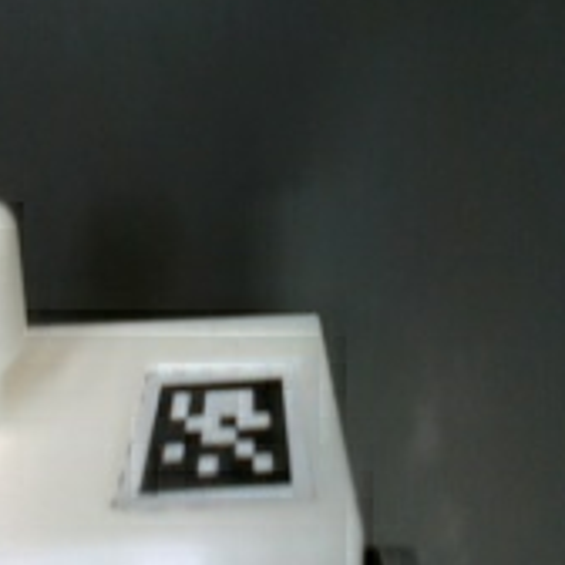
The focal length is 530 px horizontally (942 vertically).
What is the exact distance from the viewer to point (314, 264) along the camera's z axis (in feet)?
0.409

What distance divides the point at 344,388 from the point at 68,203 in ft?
0.227

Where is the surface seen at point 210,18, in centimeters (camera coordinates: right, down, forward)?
(-1.5, -3.2, 11.4)

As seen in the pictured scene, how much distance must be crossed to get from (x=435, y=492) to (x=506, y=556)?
0.023m

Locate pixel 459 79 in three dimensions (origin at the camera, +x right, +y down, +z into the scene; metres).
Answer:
(0.039, -0.025, 0.119)

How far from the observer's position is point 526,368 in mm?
132

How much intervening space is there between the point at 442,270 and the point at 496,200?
0.015m

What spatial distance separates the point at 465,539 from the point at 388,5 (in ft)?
0.261

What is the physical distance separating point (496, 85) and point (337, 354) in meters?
0.049

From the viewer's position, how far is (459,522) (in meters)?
0.139

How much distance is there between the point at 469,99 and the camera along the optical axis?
0.120m

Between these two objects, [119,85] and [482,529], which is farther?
[482,529]

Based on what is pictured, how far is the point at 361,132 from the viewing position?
0.120 metres

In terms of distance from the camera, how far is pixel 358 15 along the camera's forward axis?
0.116 m

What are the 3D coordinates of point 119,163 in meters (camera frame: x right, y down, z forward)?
(-0.037, -0.015, 0.119)

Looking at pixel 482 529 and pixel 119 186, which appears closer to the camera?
pixel 119 186

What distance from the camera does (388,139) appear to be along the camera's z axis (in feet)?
0.396

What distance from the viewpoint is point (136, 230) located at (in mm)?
121

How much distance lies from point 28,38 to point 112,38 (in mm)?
18

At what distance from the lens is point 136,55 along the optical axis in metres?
0.115
